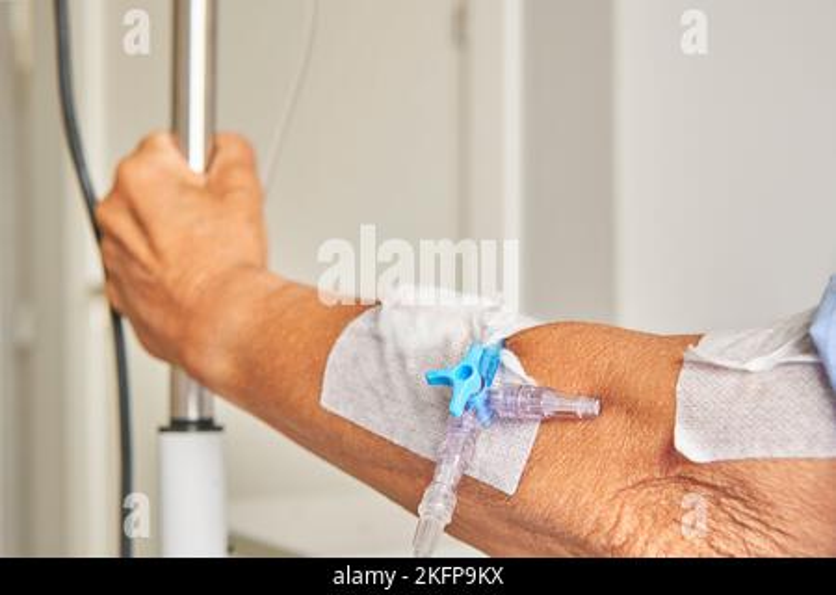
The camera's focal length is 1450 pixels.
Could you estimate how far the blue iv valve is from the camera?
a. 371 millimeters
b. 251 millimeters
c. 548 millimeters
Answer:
c
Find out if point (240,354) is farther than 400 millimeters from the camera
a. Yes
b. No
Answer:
a
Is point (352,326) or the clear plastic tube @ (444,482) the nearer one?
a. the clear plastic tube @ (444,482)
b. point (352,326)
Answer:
a
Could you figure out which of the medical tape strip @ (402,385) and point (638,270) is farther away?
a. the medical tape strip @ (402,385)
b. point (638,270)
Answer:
b
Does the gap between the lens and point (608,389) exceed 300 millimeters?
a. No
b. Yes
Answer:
b
